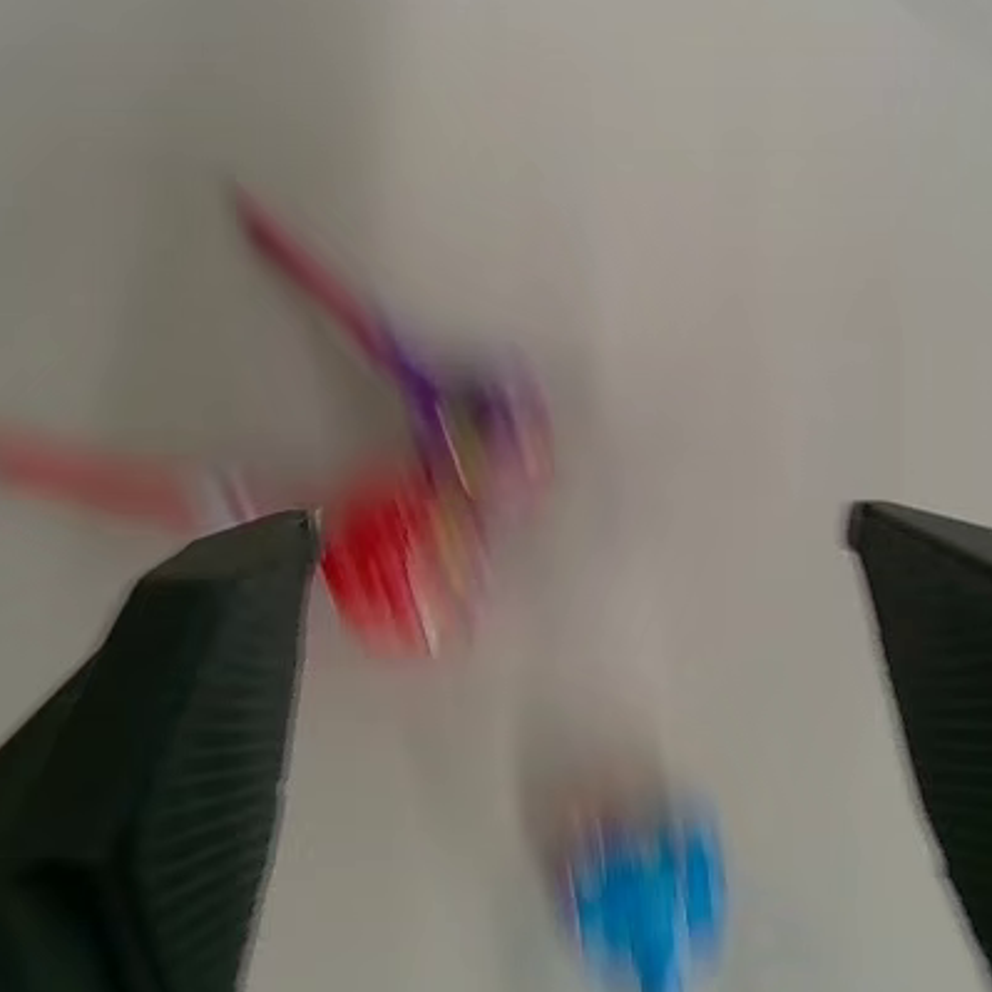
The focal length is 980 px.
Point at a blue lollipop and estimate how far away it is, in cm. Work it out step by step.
Position in the image: (642, 903)
Edge pixels: (573, 929), (722, 929)
Size in pixels = 722 - 573 = 149 px
Actual size ≈ 2.2 cm
Distance from the camera = focal length · actual size / size in pixels = 980 · 2.2 / 149 = 14.5 cm
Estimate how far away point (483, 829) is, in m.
0.147
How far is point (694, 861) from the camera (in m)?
0.148
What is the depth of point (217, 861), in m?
0.070
